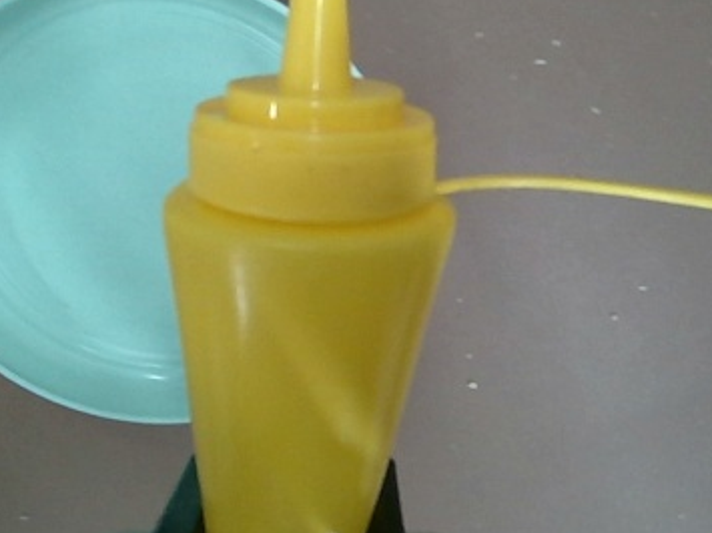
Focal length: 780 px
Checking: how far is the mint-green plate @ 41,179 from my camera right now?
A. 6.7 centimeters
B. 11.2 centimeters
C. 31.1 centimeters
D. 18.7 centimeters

C

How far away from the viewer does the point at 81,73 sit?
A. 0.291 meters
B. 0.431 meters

A

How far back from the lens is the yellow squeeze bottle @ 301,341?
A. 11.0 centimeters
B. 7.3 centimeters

A

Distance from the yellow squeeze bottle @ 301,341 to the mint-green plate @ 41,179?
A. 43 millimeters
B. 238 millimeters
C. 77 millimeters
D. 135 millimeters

B

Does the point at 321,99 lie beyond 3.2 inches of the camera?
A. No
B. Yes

B

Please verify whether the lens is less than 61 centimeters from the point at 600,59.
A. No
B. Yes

B

